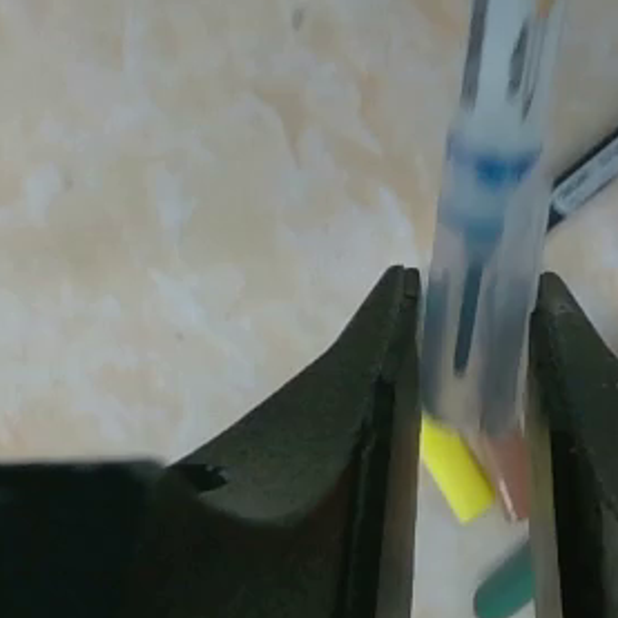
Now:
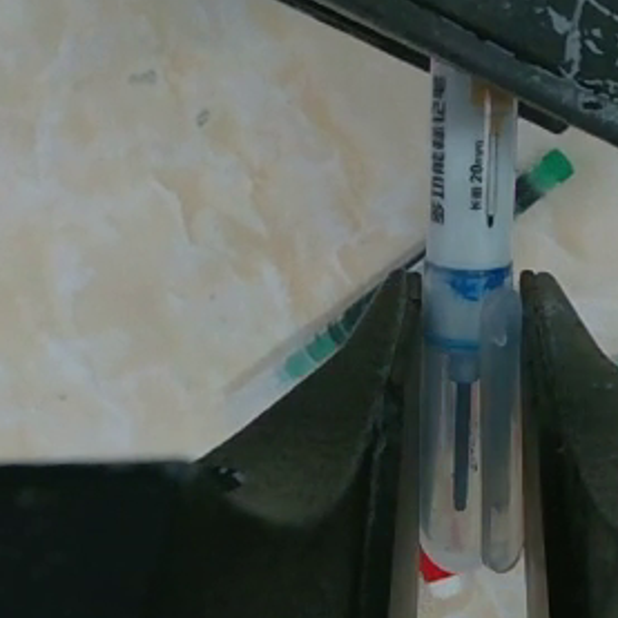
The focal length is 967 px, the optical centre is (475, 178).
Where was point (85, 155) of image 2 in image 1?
[176, 69]
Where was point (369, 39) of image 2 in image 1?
moved
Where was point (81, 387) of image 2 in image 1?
[197, 327]
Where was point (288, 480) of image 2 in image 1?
on the gripper
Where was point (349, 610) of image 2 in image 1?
on the gripper
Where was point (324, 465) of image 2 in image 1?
on the gripper
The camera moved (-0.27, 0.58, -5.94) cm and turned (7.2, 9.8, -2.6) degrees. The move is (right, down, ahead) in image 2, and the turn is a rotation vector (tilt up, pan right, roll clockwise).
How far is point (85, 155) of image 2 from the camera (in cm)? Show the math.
In image 1: (176, 69)
Lens distortion: small
Corrected for the turn = (176, 69) rotated by (-7.2, -9.8, 2.6) degrees = (-11, 170)
Shift in x = -11 - 85 = -96 px
Pixels from centre = -11 - 475 = -486 px
Depth = (focal length * move right - pixels from centre * move ahead) / shift = (967 * (-0.27) - (-486) * (-5.94)) / (-96) = (-261.09 - 2886.84) / (-96) = -3147.93 / (-96) = 32.8 cm
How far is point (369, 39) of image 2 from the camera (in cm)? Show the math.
In image 1: it moved, so can't triangulate
Depth by eye ≈ 12.7 cm
